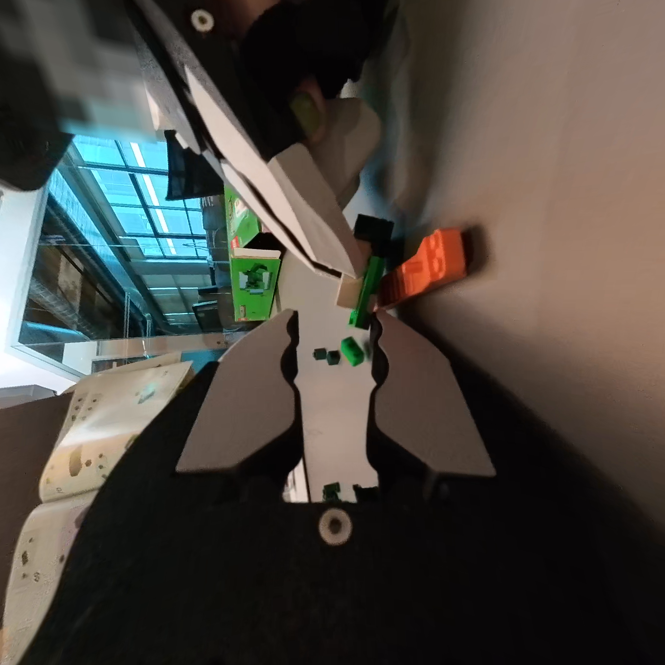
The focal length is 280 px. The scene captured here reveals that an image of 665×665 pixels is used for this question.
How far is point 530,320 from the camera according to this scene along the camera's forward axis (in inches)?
3.05

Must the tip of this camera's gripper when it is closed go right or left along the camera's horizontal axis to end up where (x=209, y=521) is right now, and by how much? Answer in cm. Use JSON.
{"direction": "left", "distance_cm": 2.2}

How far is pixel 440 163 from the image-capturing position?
0.345 ft

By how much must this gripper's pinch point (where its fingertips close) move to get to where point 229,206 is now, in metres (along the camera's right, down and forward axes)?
(-0.156, -0.183, 0.281)

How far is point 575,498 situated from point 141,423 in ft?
1.477

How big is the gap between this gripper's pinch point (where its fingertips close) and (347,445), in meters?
0.126

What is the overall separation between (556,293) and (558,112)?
1.71 inches

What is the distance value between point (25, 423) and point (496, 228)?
2.170 ft

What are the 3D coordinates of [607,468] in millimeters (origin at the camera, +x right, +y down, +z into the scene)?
(62, 31, 63)

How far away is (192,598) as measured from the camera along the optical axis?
0.136ft

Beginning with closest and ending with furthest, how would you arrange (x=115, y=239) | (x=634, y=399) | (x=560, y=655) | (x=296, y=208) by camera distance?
(x=560, y=655)
(x=634, y=399)
(x=296, y=208)
(x=115, y=239)

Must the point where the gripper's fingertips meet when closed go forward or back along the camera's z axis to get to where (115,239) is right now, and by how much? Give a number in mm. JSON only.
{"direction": "forward", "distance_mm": 4811}

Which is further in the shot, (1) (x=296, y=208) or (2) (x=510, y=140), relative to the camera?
(1) (x=296, y=208)

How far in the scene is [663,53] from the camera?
51 mm

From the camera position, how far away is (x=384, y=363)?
0.316 ft

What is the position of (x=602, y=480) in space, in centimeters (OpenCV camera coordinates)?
(6.2, 3.4, 6.4)

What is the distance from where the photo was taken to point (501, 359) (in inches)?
3.43

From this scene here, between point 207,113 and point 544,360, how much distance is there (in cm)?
13.9

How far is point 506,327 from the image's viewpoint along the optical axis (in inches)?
3.32

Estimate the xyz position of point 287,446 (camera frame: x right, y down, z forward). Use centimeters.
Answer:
(-1.1, 2.9, 7.1)

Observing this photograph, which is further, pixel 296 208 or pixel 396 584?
pixel 296 208

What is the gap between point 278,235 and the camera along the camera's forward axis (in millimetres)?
151

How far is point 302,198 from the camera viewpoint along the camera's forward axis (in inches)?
4.06

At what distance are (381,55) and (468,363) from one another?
15.4cm

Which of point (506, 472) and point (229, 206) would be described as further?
point (229, 206)

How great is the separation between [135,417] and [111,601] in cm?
43.4

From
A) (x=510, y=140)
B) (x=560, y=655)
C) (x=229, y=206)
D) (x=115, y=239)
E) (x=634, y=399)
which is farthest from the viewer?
(x=115, y=239)
